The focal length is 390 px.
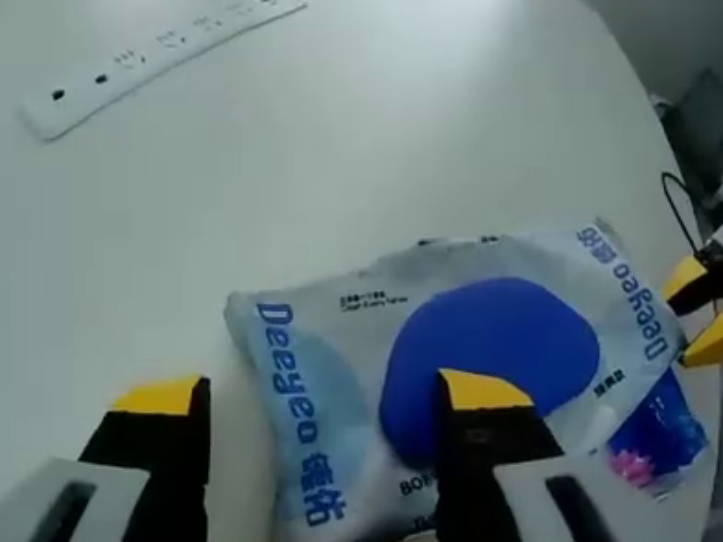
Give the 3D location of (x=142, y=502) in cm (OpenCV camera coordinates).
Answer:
(-3.7, 4.5, 5.4)

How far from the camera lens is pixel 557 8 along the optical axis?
81.4cm

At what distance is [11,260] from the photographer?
0.131 metres

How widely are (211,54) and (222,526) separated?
11.73 inches

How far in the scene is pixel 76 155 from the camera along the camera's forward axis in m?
0.169

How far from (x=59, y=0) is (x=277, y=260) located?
0.367 m

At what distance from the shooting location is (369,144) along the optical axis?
245mm

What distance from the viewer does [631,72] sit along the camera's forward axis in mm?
728

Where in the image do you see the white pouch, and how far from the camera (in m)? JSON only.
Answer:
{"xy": [366, 391], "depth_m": 0.150}

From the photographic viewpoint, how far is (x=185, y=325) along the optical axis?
15.3 centimetres

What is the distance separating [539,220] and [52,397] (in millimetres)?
307

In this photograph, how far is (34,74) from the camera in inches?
7.11

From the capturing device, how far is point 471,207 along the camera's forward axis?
9.64 inches

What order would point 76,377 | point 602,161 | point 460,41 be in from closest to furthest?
point 76,377
point 602,161
point 460,41

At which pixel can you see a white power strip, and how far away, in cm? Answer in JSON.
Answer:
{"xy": [163, 63], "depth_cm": 22.4}

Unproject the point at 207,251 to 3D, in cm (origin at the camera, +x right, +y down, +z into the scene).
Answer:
(-7.2, -0.8, 17.3)

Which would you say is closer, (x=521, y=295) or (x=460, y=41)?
(x=521, y=295)

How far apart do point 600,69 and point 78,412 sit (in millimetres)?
876

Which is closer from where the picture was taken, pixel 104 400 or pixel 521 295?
pixel 104 400
